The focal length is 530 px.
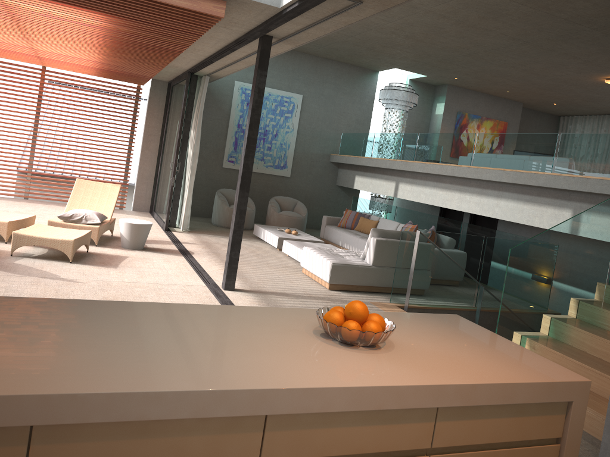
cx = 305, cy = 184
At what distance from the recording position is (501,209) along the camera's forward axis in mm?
8195

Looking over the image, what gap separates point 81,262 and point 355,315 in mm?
5290

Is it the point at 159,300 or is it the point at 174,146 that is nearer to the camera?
the point at 159,300

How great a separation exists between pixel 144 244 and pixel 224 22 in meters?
3.65

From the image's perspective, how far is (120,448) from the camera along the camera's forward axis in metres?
1.38

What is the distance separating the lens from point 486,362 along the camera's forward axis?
205 cm

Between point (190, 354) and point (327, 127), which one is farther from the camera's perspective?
point (327, 127)

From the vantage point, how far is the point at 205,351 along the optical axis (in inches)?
67.3

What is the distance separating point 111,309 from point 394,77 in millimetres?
12959

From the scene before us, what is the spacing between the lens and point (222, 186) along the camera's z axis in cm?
1246

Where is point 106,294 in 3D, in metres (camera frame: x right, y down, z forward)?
(-1.98, 1.10, 5.26)

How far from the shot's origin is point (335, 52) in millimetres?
12348

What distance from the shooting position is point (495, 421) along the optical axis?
6.14 ft

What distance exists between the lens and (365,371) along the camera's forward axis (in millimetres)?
1755

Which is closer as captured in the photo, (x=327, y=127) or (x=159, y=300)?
(x=159, y=300)

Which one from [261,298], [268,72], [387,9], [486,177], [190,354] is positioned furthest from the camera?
[268,72]

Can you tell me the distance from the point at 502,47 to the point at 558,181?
3.84m

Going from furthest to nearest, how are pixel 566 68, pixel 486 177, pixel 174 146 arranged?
pixel 566 68
pixel 174 146
pixel 486 177

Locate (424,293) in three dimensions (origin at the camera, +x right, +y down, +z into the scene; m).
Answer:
(1.56, 1.43, 6.88)

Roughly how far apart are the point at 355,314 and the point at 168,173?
869 cm

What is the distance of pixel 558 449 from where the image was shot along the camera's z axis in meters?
2.01

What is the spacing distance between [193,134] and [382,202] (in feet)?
19.5

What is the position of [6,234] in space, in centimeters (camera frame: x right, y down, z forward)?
(-381, 64, 671)
